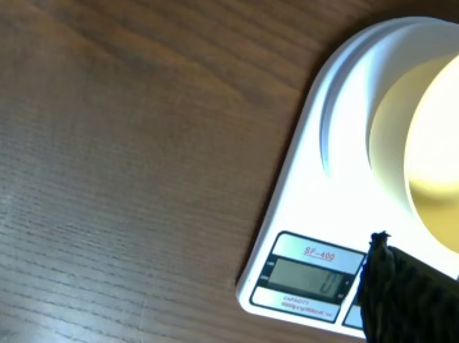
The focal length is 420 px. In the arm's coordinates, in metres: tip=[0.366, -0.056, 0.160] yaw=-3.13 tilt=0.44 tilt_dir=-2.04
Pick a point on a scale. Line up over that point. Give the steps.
Scale: pixel (328, 207)
Going straight down, the gripper lands at: (109, 159)
Offset right in the image ≈ 0.138 m
Offset up in the image ≈ -0.031 m
Image right, in the arm's axes = (cos(yaw), sin(yaw)) = (cos(-3.13), sin(-3.13)) = (-1.000, -0.012)
Image up, in the arm's axes = (-sin(yaw), cos(yaw)) = (0.012, -1.000)
Move = offset right × image right + offset up × image up = 0.138 × (-1.000, -0.012) + (-0.031) × (0.012, -1.000) = (-0.138, 0.029) m
New position = tip + move = (0.366, -0.056) + (-0.138, 0.029) = (0.228, -0.027) m
Distance to move = √((-0.138)² + 0.029²) = 0.141 m
Lined up already (within 0.02 m)? 0.141 ≥ 0.02, so no
